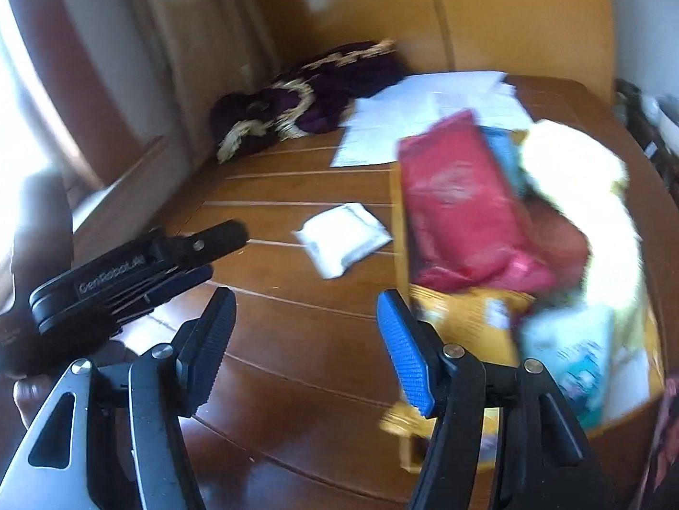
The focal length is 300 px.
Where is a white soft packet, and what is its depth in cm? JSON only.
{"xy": [345, 234], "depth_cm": 28.1}
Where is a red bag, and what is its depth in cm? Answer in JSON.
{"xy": [469, 225], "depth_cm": 16.4}
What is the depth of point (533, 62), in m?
0.414
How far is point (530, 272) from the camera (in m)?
0.121
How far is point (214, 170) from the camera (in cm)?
51.9
